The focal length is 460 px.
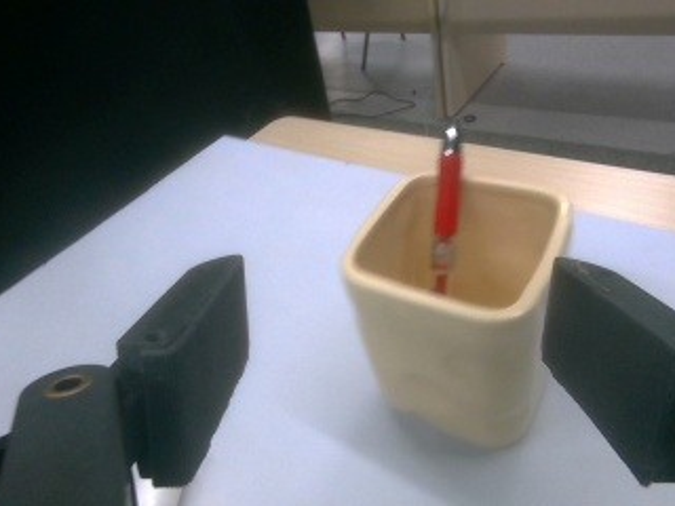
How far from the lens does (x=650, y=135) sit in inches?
58.45

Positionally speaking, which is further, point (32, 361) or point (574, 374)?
point (32, 361)

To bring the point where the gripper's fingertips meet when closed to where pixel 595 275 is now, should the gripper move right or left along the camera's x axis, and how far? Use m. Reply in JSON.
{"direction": "right", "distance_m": 0.037}

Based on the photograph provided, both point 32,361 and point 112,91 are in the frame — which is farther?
point 112,91

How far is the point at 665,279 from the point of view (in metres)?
0.284

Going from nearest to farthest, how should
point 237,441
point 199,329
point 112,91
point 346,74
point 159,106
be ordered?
point 199,329 < point 237,441 < point 112,91 < point 159,106 < point 346,74

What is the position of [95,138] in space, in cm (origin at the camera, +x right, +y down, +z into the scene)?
(-59.6, -28.5, 115.1)

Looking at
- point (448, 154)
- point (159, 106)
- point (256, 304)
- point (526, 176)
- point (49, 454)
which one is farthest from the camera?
point (159, 106)

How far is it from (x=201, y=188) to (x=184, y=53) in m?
0.977

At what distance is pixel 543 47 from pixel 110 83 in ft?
6.292

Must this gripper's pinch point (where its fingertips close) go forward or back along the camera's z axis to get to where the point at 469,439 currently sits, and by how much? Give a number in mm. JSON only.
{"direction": "forward", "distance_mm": 116}

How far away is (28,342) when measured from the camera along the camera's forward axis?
0.373 m

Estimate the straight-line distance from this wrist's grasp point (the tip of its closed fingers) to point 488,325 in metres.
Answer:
0.065

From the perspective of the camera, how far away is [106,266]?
1.400ft

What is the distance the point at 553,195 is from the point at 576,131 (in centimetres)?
163.3

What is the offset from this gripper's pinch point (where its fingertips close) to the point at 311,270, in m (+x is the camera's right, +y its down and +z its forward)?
(-0.033, 0.008, 0.251)

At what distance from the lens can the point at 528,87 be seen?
188.9 centimetres

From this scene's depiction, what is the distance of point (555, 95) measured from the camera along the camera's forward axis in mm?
1798

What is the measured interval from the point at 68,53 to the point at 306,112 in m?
0.642

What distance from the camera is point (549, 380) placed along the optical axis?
253 mm

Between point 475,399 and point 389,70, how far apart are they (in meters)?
2.269

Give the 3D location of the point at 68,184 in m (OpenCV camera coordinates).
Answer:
(-0.647, -0.165, 1.124)

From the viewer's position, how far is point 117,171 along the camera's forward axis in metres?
1.214

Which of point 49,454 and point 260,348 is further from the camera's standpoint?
point 260,348

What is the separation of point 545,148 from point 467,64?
48.1 cm

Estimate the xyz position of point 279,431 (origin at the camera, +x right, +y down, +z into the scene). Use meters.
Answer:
(-0.033, 0.104, 0.268)

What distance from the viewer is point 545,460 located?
0.223 metres
